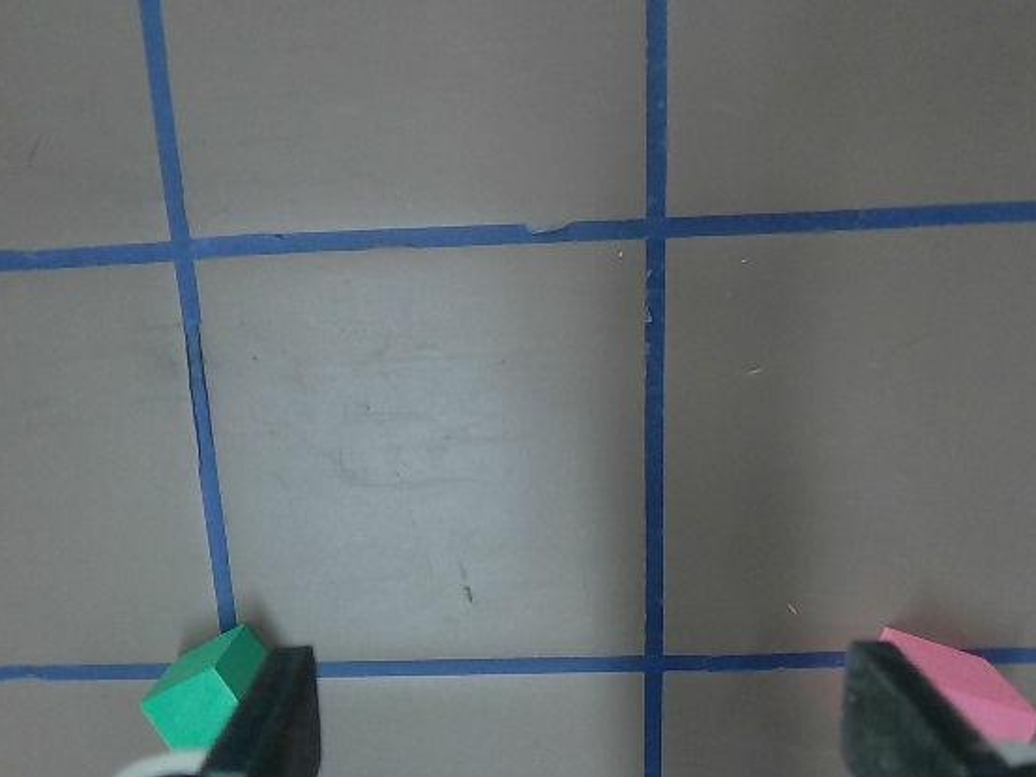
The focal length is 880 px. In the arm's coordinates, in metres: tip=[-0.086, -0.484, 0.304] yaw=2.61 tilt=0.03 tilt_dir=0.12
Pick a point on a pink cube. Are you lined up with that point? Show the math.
Pink cube: pixel (965, 678)
Going straight down, the gripper lands at: (567, 390)
Gap right in the picture ≈ 0.199 m
Gap up in the picture ≈ -0.144 m
Picture right, in the arm's axes = (cos(yaw), sin(yaw)) = (cos(2.61), sin(2.61)) = (-0.862, 0.507)
Picture up, in the arm's axes = (-sin(yaw), cos(yaw)) = (-0.507, -0.862)
Move = gap right × picture right + gap up × picture up = 0.199 × (-0.862, 0.507) + (-0.144) × (-0.507, -0.862) = (-0.099, 0.225) m
New position = tip + move = (-0.086, -0.484) + (-0.099, 0.225) = (-0.185, -0.259) m
Length of the move = √((-0.099)² + 0.225²) = 0.246 m
Lined up (within 0.02 m)? 0.246 ≥ 0.02, so no
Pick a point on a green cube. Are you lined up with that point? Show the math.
Green cube: pixel (192, 703)
Going straight down, the gripper lands at: (567, 390)
Gap right in the picture ≈ -0.193 m
Gap up in the picture ≈ -0.151 m
Picture right, in the arm's axes = (cos(yaw), sin(yaw)) = (cos(2.61), sin(2.61)) = (-0.862, 0.507)
Picture up, in the arm's axes = (-sin(yaw), cos(yaw)) = (-0.507, -0.862)
Move = gap right × picture right + gap up × picture up = -0.193 × (-0.862, 0.507) + (-0.151) × (-0.507, -0.862) = (0.243, 0.032) m
New position = tip + move = (-0.086, -0.484) + (0.243, 0.032) = (0.157, -0.452) m
Length of the move = √(0.243² + 0.032²) = 0.245 m
Lined up (within 0.02 m)? 0.245 ≥ 0.02, so no
